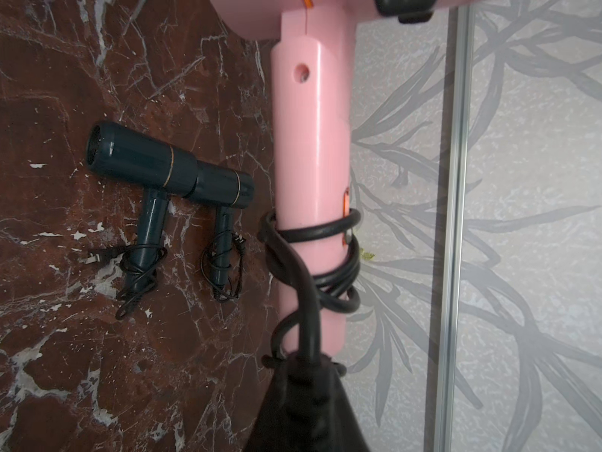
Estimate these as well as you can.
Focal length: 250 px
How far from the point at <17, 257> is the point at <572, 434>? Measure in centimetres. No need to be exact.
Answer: 85 centimetres
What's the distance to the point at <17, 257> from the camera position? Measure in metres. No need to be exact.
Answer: 0.28 metres
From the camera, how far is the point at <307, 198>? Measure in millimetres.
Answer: 103 millimetres
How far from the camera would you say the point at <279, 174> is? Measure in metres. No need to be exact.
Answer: 0.11 metres
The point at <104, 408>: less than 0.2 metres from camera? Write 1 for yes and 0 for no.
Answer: 0
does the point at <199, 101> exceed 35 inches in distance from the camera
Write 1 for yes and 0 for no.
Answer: 0
